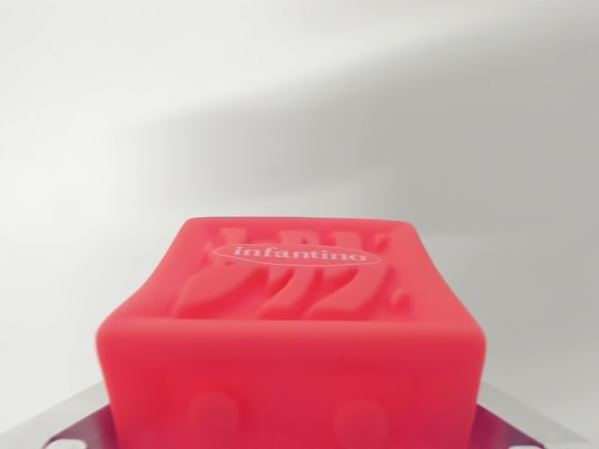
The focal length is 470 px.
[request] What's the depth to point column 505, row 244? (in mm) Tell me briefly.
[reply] The camera sees point column 505, row 244 at a depth of 210 millimetres.
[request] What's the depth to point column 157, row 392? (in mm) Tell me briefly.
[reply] The camera sees point column 157, row 392 at a depth of 72 millimetres.
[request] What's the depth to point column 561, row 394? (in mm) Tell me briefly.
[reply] The camera sees point column 561, row 394 at a depth of 232 millimetres.
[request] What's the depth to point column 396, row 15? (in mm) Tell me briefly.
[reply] The camera sees point column 396, row 15 at a depth of 184 millimetres.
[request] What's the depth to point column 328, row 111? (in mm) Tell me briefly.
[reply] The camera sees point column 328, row 111 at a depth of 194 millimetres.
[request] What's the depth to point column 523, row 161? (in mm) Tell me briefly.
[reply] The camera sees point column 523, row 161 at a depth of 200 millimetres.
